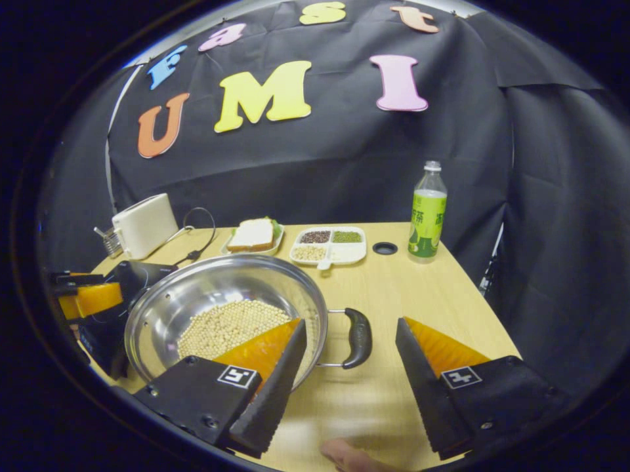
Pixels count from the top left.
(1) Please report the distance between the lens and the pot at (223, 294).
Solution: Approx. 31.2 centimeters
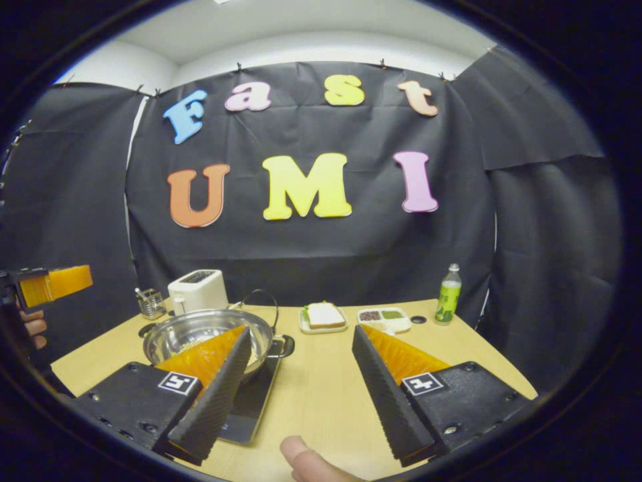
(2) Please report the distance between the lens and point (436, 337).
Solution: Approx. 49.7 centimeters
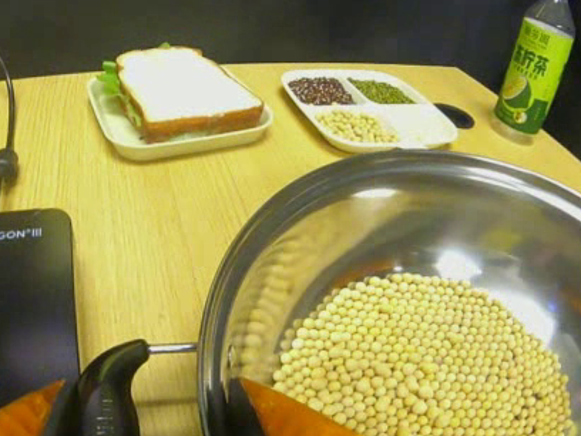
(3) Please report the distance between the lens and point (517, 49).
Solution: Approx. 41.1 centimeters
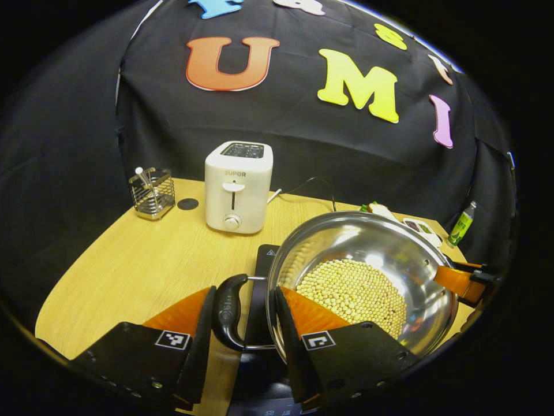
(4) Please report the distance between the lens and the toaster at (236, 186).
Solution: Approx. 29.2 centimeters
